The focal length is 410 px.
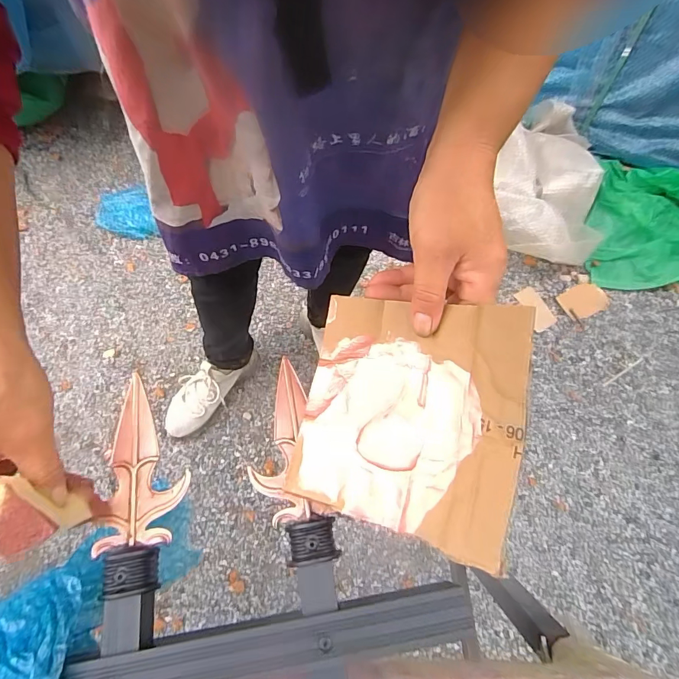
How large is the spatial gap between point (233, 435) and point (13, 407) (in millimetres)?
735

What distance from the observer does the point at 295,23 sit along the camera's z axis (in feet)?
0.927

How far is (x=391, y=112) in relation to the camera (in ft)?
1.251

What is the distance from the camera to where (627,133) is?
1201 mm

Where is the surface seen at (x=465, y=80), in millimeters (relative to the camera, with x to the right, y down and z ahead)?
(78, -160, 252)

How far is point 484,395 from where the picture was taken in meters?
0.262

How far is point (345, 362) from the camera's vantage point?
312mm

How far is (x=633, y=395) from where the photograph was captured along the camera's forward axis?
1.043 m

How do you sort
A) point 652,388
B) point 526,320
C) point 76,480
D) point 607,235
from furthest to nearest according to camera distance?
point 607,235, point 652,388, point 76,480, point 526,320

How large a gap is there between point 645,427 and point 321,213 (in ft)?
3.377

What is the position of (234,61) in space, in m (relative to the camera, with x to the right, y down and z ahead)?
(-0.081, -0.214, 0.314)

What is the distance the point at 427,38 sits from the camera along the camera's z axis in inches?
13.21

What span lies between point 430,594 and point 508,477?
0.133 meters

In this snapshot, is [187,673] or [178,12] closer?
[187,673]

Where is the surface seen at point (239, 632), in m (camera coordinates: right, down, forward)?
(-0.071, 0.208, 0.290)

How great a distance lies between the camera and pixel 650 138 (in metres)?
1.166

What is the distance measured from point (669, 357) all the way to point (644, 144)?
62.9 centimetres

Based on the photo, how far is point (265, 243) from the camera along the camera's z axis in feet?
1.850

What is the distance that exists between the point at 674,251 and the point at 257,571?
1.334 metres

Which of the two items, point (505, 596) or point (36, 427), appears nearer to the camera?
point (36, 427)

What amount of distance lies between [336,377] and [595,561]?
967 mm

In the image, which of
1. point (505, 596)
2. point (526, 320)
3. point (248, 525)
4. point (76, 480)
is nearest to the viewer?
point (526, 320)

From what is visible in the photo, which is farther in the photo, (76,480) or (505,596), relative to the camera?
(505,596)
